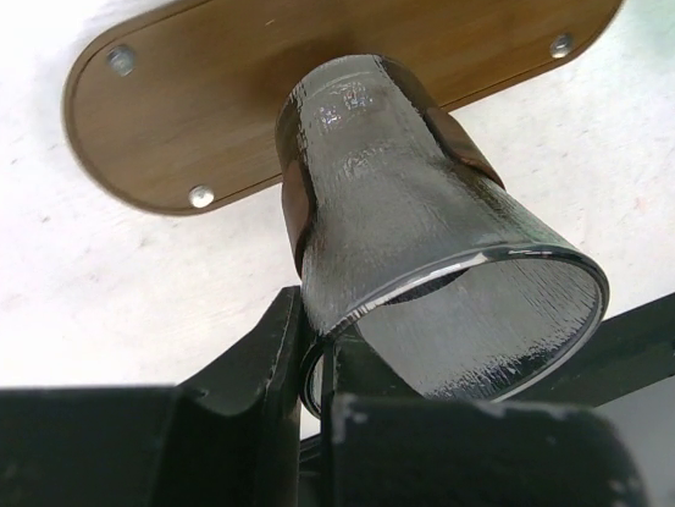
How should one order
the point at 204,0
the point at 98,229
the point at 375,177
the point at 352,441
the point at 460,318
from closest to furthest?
the point at 352,441 < the point at 375,177 < the point at 460,318 < the point at 204,0 < the point at 98,229

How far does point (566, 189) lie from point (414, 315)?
251 mm

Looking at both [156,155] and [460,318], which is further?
[156,155]

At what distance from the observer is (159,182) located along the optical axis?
25.0 centimetres

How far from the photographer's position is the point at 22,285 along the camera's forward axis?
0.29m

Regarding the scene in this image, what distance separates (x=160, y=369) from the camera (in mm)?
352

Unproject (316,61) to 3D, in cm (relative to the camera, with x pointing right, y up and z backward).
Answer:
(-1.0, 9.6, -23.8)

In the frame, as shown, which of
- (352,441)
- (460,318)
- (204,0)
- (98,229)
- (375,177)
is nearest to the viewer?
(352,441)

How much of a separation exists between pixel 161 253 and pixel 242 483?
267 millimetres

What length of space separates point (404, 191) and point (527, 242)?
3.3 cm

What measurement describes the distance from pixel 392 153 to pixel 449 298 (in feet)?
0.19

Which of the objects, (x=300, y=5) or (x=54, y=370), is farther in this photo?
(x=54, y=370)

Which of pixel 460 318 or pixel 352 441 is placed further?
pixel 460 318

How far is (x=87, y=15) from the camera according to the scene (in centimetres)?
22.4

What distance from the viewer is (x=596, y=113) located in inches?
12.91

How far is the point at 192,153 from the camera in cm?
24.6

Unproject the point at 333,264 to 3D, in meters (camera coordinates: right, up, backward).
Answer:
(-0.001, -0.003, -0.113)

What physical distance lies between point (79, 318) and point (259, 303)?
0.12 metres

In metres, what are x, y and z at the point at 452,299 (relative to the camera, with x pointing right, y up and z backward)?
(0.039, -0.016, -0.165)

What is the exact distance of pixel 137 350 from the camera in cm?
33.7

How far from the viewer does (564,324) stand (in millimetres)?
136

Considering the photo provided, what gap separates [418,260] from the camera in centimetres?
10.0
